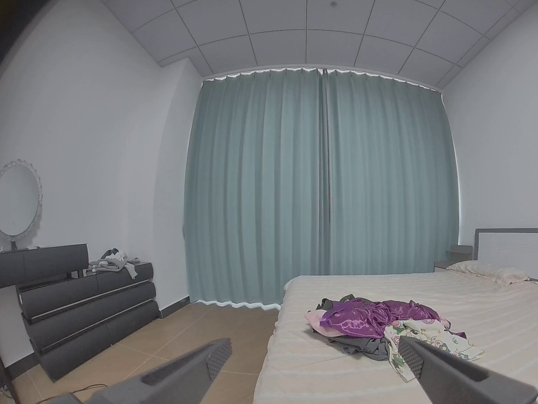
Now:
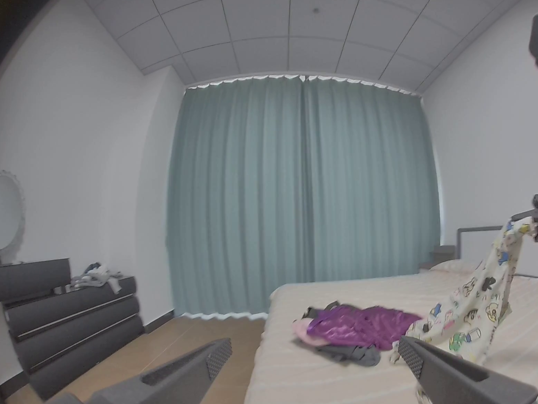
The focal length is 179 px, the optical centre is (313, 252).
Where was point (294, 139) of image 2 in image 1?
[312, 132]
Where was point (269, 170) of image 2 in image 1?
[287, 162]
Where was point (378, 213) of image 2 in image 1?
[395, 209]
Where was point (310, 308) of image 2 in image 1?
[324, 300]
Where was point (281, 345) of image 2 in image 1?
[295, 334]
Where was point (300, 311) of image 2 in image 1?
[315, 302]
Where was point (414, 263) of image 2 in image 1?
[430, 261]
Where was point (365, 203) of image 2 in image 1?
[383, 198]
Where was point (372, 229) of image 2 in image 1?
[389, 224]
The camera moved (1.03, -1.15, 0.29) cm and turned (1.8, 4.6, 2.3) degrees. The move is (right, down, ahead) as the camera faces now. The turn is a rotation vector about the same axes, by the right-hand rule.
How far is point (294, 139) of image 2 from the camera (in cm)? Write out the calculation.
Same point in image 1: (312, 132)
Lens distortion: too large to triangulate
Depth by eye ≈ 174.7 cm
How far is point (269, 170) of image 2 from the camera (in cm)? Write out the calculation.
Same point in image 1: (287, 162)
Lens distortion: too large to triangulate
Depth by eye ≈ 174.3 cm
